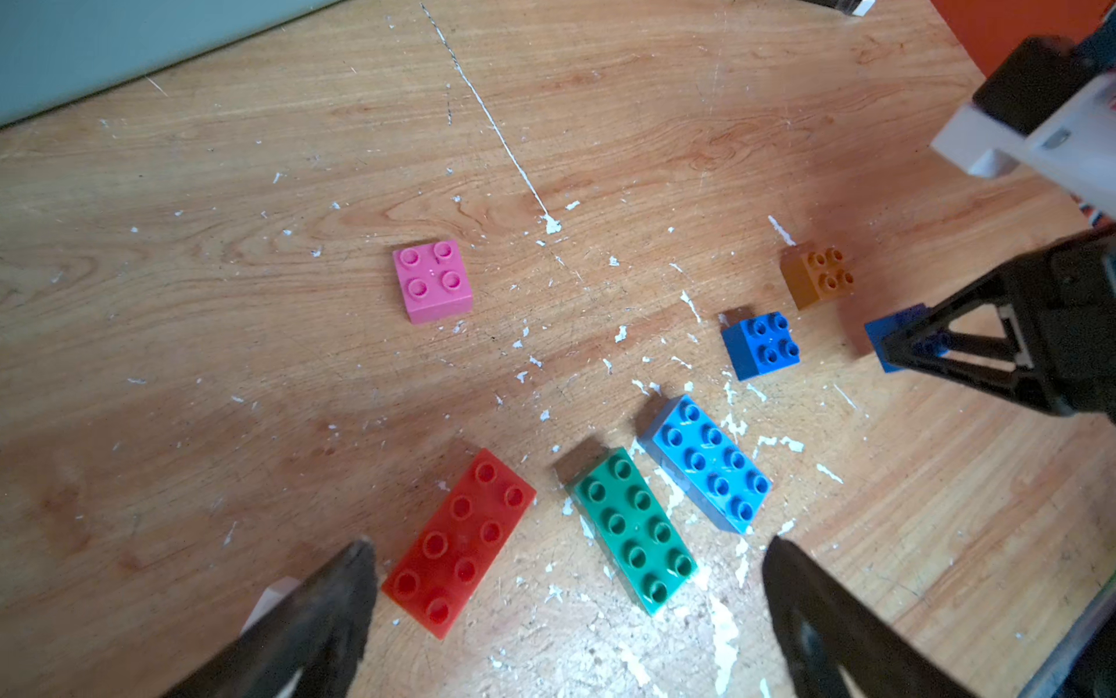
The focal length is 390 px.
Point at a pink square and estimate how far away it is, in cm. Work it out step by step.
Location: (436, 287)
Endpoints: (425, 245), (443, 317)
Size in pixels = √((443 - 425)² + (317 - 245)²) = 74 px
Actual size ≈ 3.6 cm
Distance from the camera = focal length · actual size / size in pixels = 390 · 3.6 / 74 = 19.0 cm
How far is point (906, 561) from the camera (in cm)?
23.6
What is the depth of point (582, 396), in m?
0.218
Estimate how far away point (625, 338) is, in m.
0.234
